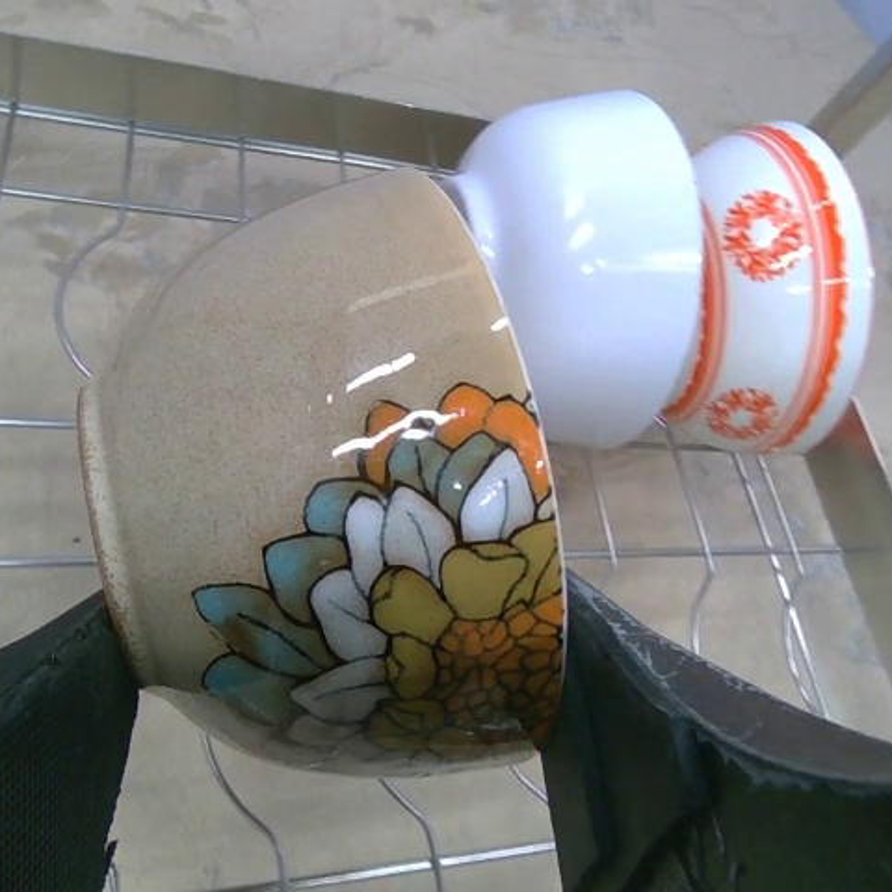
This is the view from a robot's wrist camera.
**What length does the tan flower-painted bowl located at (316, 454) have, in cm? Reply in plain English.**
Based on the photo, the length of the tan flower-painted bowl located at (316, 454) is estimated at 8.5 centimetres.

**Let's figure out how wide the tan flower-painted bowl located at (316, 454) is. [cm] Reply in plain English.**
The physical width of the tan flower-painted bowl located at (316, 454) comes out to 6.1 centimetres.

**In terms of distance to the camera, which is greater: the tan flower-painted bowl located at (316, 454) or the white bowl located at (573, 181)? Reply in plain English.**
As for the tan flower-painted bowl located at (316, 454) and the white bowl located at (573, 181), the farther away is the white bowl.

